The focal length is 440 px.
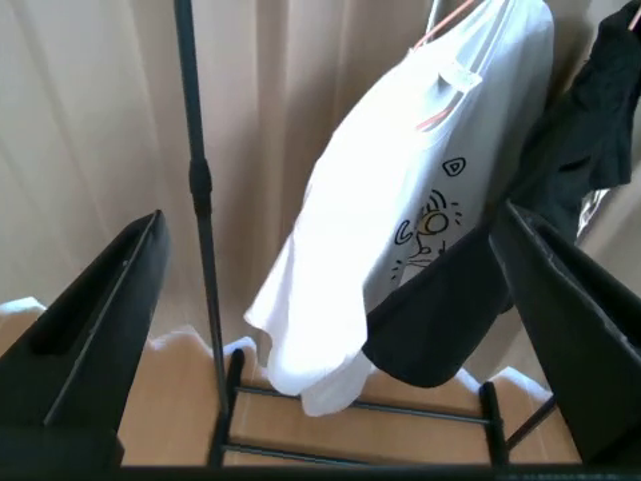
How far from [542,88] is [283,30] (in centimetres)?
35.0

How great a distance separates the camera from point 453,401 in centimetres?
129.9

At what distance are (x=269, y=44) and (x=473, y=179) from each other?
1.121 ft

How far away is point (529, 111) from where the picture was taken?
1.941ft

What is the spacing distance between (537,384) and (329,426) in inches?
25.16

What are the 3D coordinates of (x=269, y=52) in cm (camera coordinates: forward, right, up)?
(61.0, -7.4, 26.4)

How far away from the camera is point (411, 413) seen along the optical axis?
1.24 metres

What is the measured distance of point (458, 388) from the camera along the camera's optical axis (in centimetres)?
133.1

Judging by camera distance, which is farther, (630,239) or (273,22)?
(630,239)

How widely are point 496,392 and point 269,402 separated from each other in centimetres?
67.4

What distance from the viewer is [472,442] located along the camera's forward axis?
48.27 inches

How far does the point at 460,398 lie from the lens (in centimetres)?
130.8

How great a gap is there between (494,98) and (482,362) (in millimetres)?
938

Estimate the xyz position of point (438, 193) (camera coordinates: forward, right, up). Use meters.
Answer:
(0.634, 0.168, 0.068)

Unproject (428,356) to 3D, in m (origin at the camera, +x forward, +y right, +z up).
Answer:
(0.542, 0.131, -0.142)

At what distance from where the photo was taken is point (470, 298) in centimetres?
46.4

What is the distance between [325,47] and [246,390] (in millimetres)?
988

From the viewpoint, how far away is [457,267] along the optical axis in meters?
0.45

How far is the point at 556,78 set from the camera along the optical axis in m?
0.61
